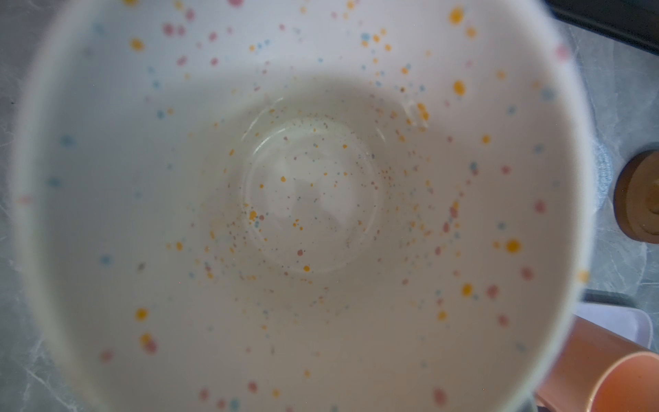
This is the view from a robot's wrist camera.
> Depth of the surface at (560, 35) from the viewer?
26 cm
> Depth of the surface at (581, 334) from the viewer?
21 cm
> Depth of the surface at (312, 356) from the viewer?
7 cm
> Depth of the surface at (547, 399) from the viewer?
21 cm
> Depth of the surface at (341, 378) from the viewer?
6 cm
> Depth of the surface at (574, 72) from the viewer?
27 cm
